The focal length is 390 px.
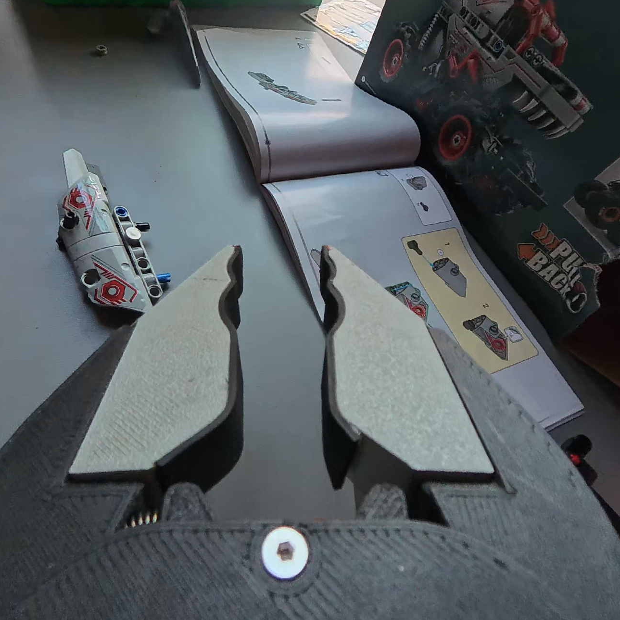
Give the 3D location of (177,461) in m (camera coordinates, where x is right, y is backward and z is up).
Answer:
(-0.022, -0.065, -0.025)

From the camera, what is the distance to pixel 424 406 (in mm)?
78

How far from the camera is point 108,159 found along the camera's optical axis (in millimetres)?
226

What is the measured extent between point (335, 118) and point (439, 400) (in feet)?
0.78

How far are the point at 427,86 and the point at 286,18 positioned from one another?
19.6cm

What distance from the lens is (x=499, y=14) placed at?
0.22 meters

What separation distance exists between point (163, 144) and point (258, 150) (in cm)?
6.6

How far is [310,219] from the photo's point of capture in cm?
23.1

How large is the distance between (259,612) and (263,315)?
16.3 centimetres

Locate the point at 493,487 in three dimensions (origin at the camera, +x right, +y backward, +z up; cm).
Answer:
(2.9, -6.6, -2.8)

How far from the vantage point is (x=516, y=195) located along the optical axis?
242mm

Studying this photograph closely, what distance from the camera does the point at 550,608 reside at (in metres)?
0.05

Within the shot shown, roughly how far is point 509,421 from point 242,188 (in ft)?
0.69

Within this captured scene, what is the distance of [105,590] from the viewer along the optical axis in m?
0.05

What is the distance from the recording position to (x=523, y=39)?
211mm

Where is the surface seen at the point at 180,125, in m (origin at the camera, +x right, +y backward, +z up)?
(-0.091, -0.257, 0.130)

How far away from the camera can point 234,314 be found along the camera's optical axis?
0.376ft

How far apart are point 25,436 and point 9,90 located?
0.28m
